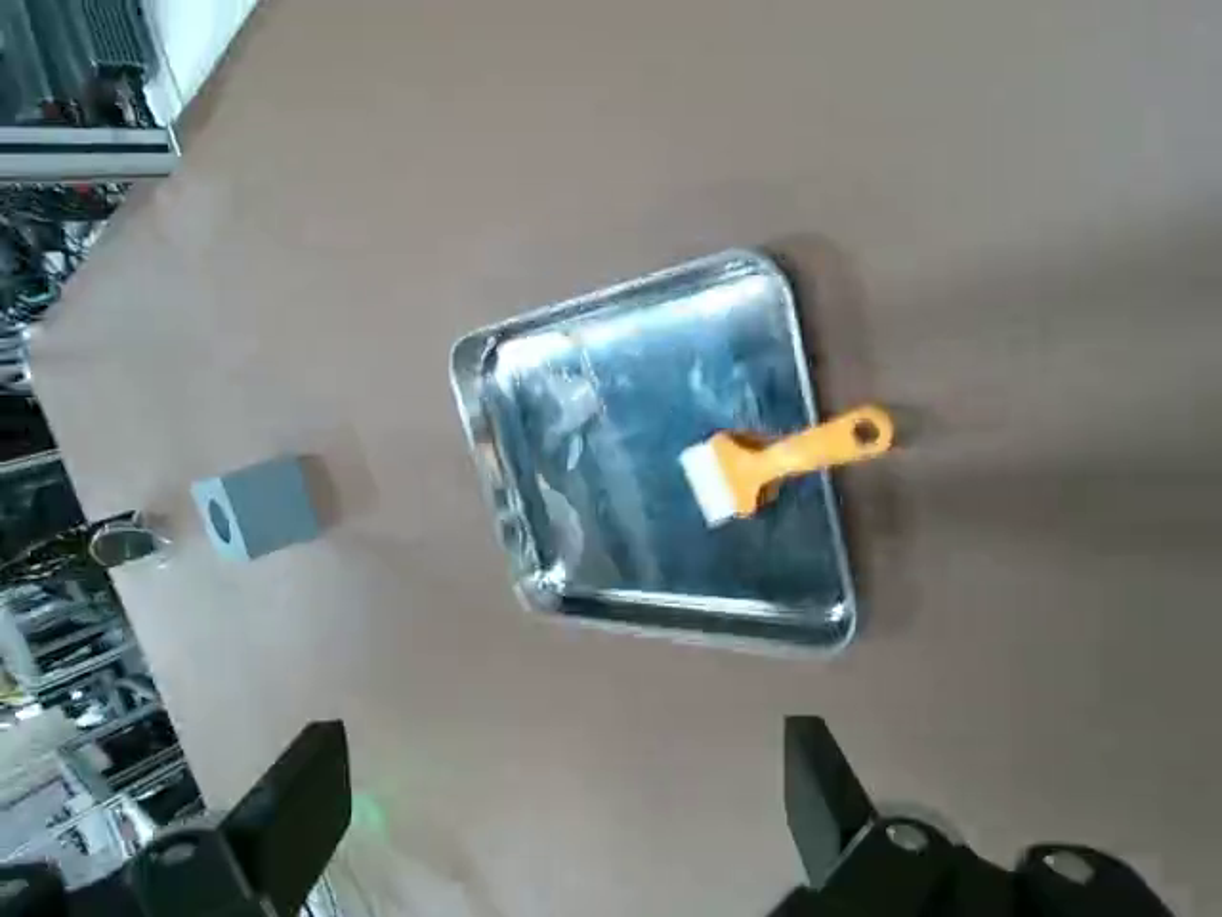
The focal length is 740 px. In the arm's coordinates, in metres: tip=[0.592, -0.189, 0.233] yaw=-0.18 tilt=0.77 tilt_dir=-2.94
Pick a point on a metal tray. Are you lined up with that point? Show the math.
Metal tray: pixel (571, 554)
Where the gripper would land if lowered straight down: (959, 437)
Gap right in the image ≈ -0.239 m
Gap up in the image ≈ -0.142 m
Image right, in the arm's axes = (cos(yaw), sin(yaw)) = (cos(-0.18), sin(-0.18)) = (0.984, -0.179)
Image up, in the arm's axes = (-sin(yaw), cos(yaw)) = (0.179, 0.984)
Move = gap right × image right + gap up × image up = -0.239 × (0.984, -0.179) + (-0.142) × (0.179, 0.984) = (-0.261, -0.097) m
New position = tip + move = (0.592, -0.189) + (-0.261, -0.097) = (0.331, -0.286) m
Distance to move = √((-0.261)² + (-0.097)²) = 0.278 m
Lined up (within 0.02 m)? 0.278 ≥ 0.02, so no
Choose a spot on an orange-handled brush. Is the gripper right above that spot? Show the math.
Orange-handled brush: pixel (783, 459)
Where the gripper would land if lowered straight down: (959, 437)
Gap right in the image ≈ -0.070 m
Gap up in the image ≈ -0.022 m
Image right, in the arm's axes = (cos(yaw), sin(yaw)) = (cos(-0.18), sin(-0.18)) = (0.984, -0.179)
Image up, in the arm's axes = (-sin(yaw), cos(yaw)) = (0.179, 0.984)
Move = gap right × image right + gap up × image up = -0.070 × (0.984, -0.179) + (-0.022) × (0.179, 0.984) = (-0.073, -0.009) m
New position = tip + move = (0.592, -0.189) + (-0.073, -0.009) = (0.519, -0.198) m
Distance to move = √((-0.073)² + (-0.009)²) = 0.074 m
Lined up (within 0.02 m)? 0.074 ≥ 0.02, so no
